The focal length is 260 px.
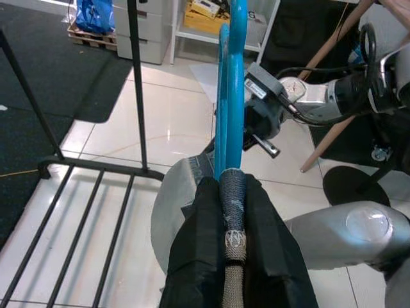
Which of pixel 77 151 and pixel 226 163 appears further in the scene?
pixel 77 151

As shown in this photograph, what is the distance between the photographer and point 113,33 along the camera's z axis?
1495 millimetres

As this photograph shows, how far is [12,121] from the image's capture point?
41.22 inches

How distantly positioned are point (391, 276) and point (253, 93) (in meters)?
0.285

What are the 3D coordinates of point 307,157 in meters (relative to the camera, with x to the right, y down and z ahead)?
(0.512, 0.023, 1.292)

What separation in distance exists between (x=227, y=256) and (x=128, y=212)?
0.937 meters

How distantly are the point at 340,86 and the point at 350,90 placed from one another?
0.052 ft

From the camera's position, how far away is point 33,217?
0.850 meters

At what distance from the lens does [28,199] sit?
879mm

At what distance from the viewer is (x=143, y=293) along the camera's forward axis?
825mm

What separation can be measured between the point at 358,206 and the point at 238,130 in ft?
1.105

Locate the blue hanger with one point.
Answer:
(232,90)

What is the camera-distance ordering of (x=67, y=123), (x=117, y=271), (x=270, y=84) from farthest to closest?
1. (x=67, y=123)
2. (x=117, y=271)
3. (x=270, y=84)

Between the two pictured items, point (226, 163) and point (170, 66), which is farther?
point (170, 66)

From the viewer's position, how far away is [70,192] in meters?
0.926

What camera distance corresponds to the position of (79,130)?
1.101 metres

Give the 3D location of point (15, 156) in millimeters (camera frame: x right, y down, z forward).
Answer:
(-704, 15, 962)

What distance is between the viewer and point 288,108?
1.019ft
